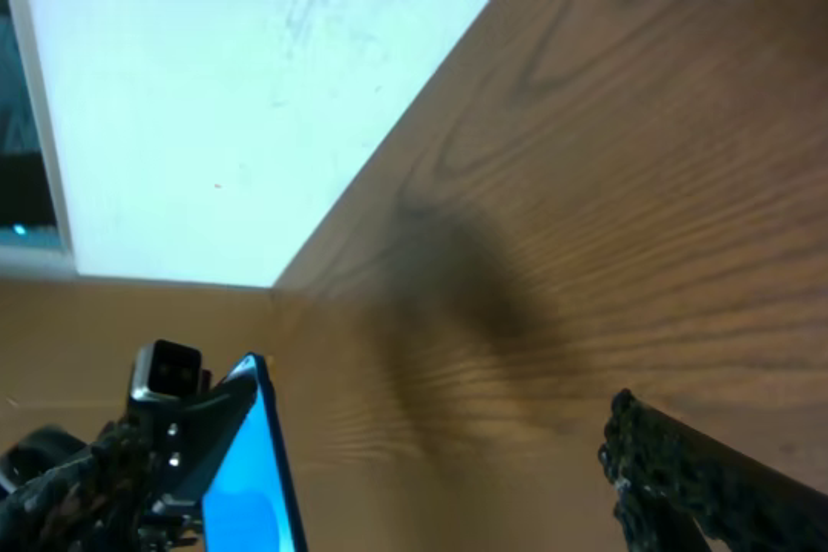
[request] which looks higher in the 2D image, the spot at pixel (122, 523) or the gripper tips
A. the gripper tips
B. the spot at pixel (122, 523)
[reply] A. the gripper tips
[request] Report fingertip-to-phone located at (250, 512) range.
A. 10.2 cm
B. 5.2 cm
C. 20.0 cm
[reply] C. 20.0 cm
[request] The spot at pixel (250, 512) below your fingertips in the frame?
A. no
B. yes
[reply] B. yes
